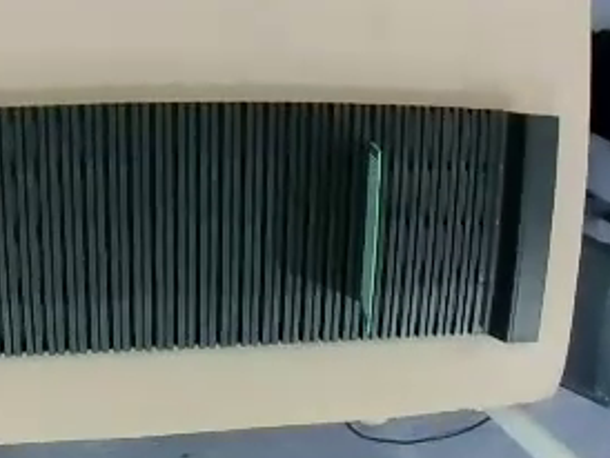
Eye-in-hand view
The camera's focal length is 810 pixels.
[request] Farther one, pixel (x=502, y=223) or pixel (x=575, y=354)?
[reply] pixel (x=575, y=354)
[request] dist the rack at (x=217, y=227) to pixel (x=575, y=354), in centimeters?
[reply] about 101.4 cm
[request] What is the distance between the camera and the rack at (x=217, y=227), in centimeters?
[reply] about 55.9 cm
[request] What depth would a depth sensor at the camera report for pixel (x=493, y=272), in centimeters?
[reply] about 62.7 cm
